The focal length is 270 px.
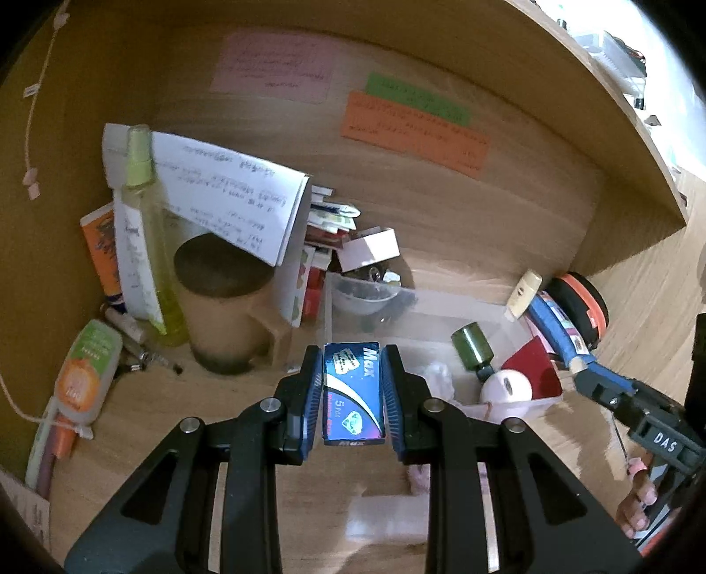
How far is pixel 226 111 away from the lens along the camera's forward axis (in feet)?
0.84

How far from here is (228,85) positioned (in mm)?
235

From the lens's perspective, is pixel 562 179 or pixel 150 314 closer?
pixel 150 314

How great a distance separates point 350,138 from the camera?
301 mm

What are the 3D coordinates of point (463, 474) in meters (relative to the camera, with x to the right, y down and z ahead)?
(0.024, 0.042, 0.047)

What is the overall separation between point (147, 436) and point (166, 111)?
0.37m

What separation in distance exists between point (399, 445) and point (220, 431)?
0.175 ft

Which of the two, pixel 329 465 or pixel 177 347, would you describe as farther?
pixel 177 347

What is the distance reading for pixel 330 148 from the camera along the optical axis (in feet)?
1.00

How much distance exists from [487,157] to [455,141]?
0.06 m

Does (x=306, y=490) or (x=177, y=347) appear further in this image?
(x=177, y=347)

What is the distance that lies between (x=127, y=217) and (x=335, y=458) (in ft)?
0.86

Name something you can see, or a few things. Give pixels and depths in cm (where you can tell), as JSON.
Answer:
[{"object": "pale pink ball", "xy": [505, 387], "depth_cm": 24.3}, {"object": "small blue box", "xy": [353, 391], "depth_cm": 10.0}, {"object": "clear plastic bin", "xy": [520, 402]}, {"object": "worktop", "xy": [153, 409], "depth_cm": 17.8}, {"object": "brown mug", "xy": [225, 309], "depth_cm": 18.5}, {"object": "yellow-green spray bottle", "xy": [150, 230], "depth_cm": 16.6}]

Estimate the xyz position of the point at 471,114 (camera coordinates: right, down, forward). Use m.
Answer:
(0.158, -0.234, 0.288)

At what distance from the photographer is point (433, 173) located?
33.8 cm

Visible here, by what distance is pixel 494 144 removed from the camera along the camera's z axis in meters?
0.32

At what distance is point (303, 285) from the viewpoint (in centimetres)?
28.8

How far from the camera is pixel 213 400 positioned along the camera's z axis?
0.696 feet
